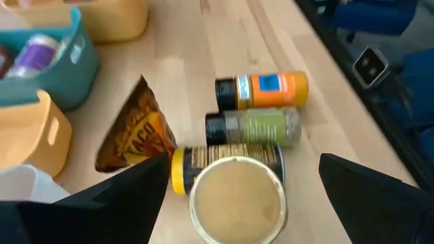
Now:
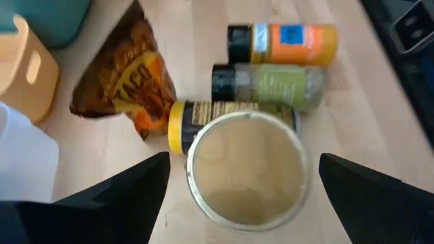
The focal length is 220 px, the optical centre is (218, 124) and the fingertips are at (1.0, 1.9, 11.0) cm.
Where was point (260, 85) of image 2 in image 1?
[247, 128]
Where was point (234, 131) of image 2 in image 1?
[225, 173]
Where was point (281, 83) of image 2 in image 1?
[264, 125]
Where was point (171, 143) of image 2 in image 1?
[175, 185]
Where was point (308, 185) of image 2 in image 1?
[286, 210]
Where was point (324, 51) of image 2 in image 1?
[298, 93]
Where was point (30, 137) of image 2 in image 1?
[52, 194]
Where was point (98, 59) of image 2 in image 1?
[115, 125]
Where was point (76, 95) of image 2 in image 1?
[99, 155]
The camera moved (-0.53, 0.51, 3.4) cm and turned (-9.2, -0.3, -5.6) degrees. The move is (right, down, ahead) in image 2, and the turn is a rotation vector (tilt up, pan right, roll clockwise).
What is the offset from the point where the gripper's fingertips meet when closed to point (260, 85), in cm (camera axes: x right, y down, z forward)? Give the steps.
In image 1: (247, 128)
Lens distortion: small, but the point shifts too little to triangulate reliably
Estimated depth ≈ 20.2 cm
Right of the camera = (x - centre x) * depth / focal length = (260 - 218) * 20.2 / 220 = 3.9 cm
Down from the camera = (y - centre y) * depth / focal length = (85 - 124) * 20.2 / 220 = -3.6 cm
From the fingertips = (right, down, depth) - fingertips = (3.9, -3.6, 20.2) - (1.0, 1.9, 11.0) = (2.9, -5.5, 9.2) cm
Between the fingers? no
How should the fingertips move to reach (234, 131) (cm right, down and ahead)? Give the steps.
In image 1: (225, 173)
Lens distortion: small
Without the rotation = (225, 173) rotated by (9.2, 0.3, 5.6) degrees = (223, 137)
Shift in x = 223 - 234 = -11 px
Pixels from centre = 223 - 218 = 5 px
Depth = (focal length * move right - pixels from centre * move ahead) / shift = (220 * (-0.53) - 5 * 3.4) / (-11) = (-116.6 - 17) / (-11) = -133.6 / (-11) = 12.1 cm
Right of the camera = (x - centre x) * depth / focal length = (234 - 218) * 12.1 / 220 = 0.9 cm
Down from the camera = (y - centre y) * depth / focal length = (131 - 124) * 12.1 / 220 = 0.4 cm
From the fingertips = (right, down, depth) - fingertips = (0.9, 0.4, 12.1) - (1.0, 1.9, 11.0) = (-0.1, -1.5, 1.1) cm
Between the fingers? no
